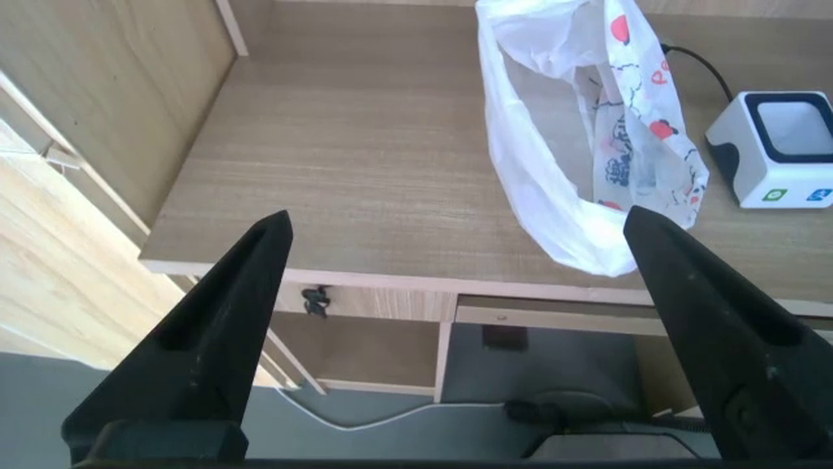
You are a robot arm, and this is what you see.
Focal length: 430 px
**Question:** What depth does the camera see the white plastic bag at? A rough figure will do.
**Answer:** Roughly 51 cm.

